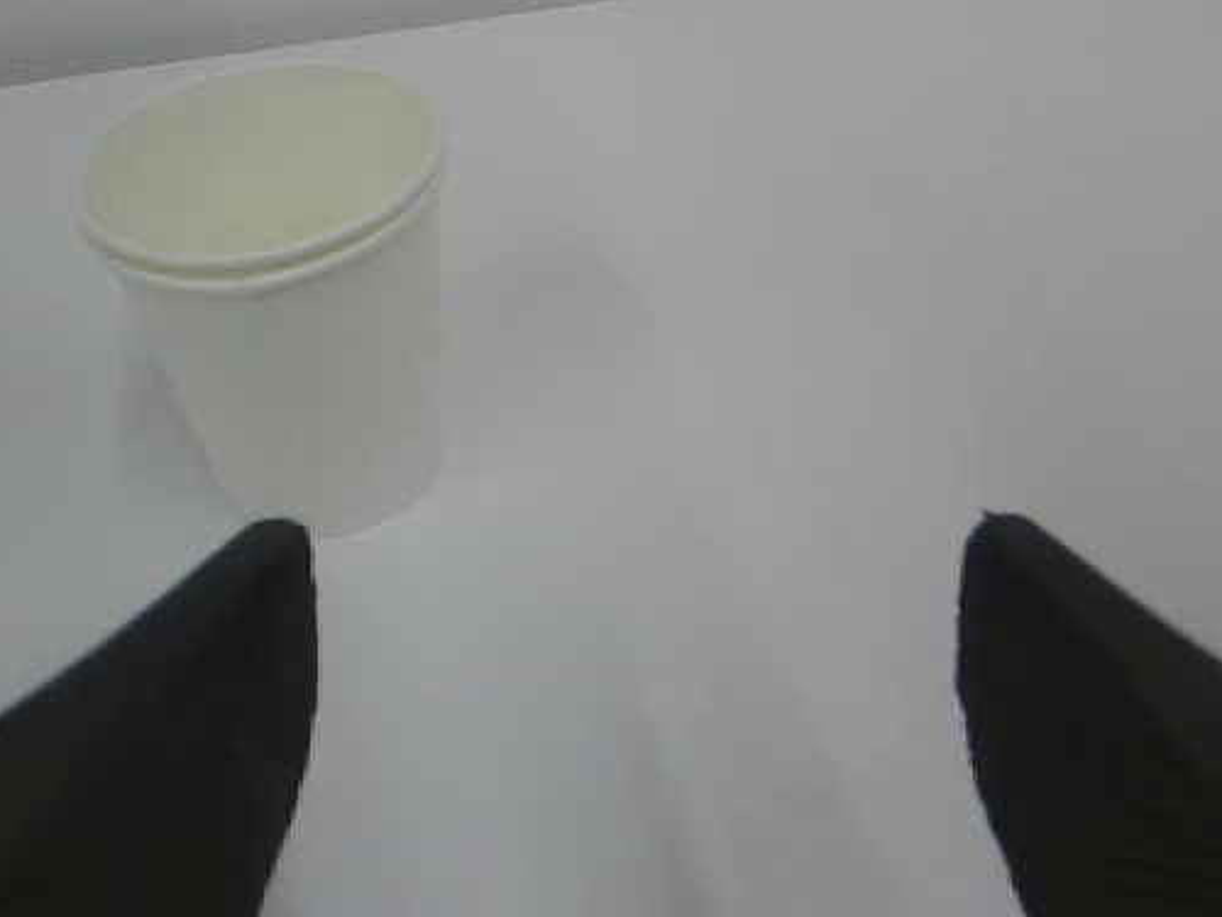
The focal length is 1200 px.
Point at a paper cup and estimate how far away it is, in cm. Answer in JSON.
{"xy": [260, 206], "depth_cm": 27.4}
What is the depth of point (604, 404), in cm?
30.6
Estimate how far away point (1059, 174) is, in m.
0.385
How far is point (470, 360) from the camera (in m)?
0.321
